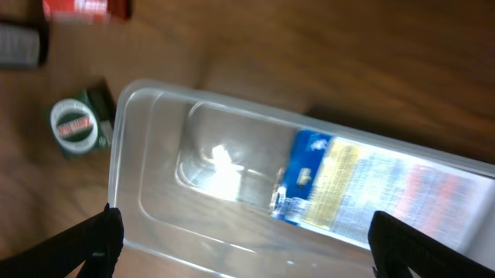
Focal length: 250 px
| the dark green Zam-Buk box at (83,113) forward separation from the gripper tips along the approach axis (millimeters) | 175 |
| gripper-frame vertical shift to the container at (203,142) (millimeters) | down by 47 |
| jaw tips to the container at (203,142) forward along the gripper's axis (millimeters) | 175 |
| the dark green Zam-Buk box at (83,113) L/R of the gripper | left |
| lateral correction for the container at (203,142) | left |
